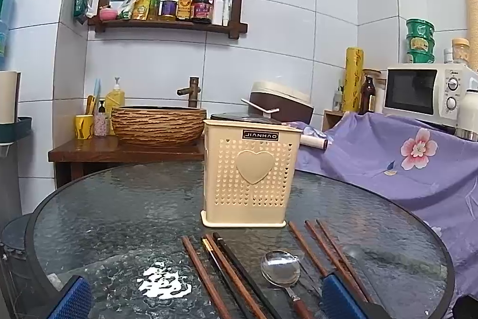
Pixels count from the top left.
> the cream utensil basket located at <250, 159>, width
approx. 13.5 cm
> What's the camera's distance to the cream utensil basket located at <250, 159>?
approx. 40.6 cm
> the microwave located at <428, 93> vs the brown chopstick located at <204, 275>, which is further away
the microwave
